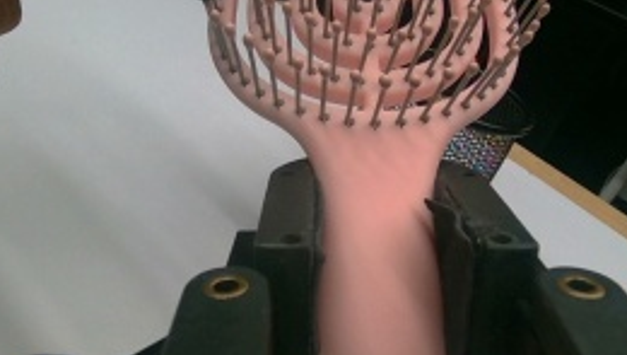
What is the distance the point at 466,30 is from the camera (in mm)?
93

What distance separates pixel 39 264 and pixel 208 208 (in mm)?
87

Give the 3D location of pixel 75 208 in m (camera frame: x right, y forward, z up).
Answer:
(-0.112, 0.251, -0.015)

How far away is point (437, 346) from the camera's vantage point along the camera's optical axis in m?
0.084

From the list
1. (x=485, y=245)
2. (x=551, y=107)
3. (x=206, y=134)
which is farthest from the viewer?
(x=551, y=107)

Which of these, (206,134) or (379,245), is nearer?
(379,245)

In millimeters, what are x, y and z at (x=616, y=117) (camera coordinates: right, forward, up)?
(900, 1525, 179)

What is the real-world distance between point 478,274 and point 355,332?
2.3cm

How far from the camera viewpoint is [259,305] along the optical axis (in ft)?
0.217

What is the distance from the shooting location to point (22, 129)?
0.284 meters

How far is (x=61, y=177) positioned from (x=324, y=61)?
20.9 centimetres

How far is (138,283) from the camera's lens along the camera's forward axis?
0.228m

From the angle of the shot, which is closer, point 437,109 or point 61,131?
point 437,109

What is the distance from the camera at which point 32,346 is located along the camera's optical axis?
19.1 cm

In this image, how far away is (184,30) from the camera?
0.459 m

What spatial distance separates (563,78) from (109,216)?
5.463 feet

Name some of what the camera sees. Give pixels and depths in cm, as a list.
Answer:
- handle [377, 278]: 8.7 cm

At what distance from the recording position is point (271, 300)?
69mm
